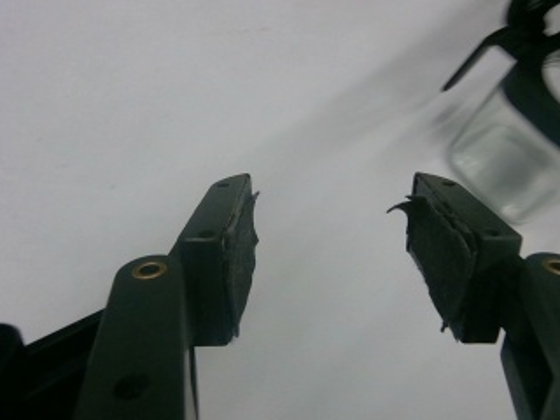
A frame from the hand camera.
Prompt: Which is farther from the spot the photo was taken from, the jar at <539, 139> or the spot at <454, 245>?
Response: jar at <539, 139>

Prompt: From where this photo was taken, how far away is the spot at <116, 217> (meters)?
Response: 0.218

Prompt: Tell me the distance from the viewpoint to the spot at <46, 107>. Give it in meters.
Response: 0.247

Prompt: Estimate, in the real 3D scene, the distance from the spot at <116, 217> to the jar at <539, 139>. Give it in meters.
Response: 0.230

Prompt: Which is nearer to us in this shot, the spot at <282, 394> or the spot at <536, 336>?
Response: spot at <536, 336>

